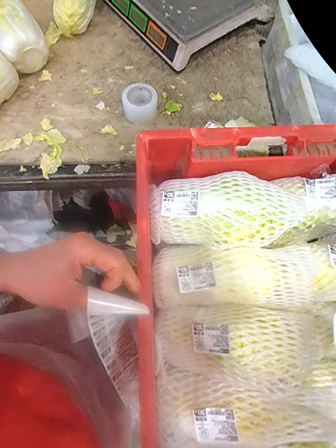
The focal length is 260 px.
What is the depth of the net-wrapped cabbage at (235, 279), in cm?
41.2
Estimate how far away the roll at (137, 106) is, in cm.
53.3
